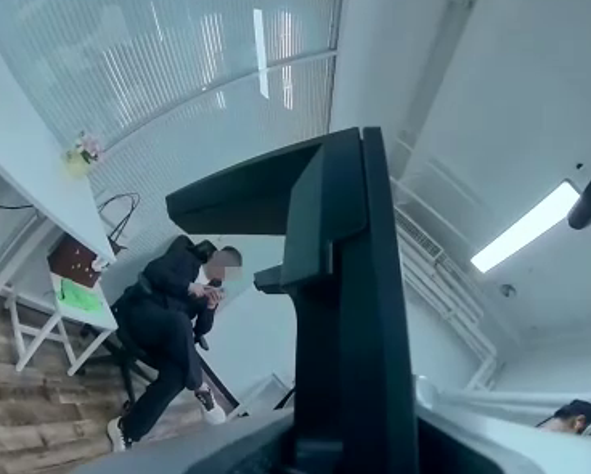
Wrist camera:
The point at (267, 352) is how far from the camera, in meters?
2.595 meters or so.
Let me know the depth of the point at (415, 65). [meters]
The camera is 1.878 meters from the point at (415, 65).
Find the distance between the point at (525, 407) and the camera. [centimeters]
Roughly 112.4 centimeters from the viewpoint.
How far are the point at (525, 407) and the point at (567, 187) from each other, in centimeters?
I get 186.4 centimeters.
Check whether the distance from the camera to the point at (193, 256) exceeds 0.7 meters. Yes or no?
yes
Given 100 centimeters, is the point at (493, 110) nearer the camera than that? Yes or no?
no
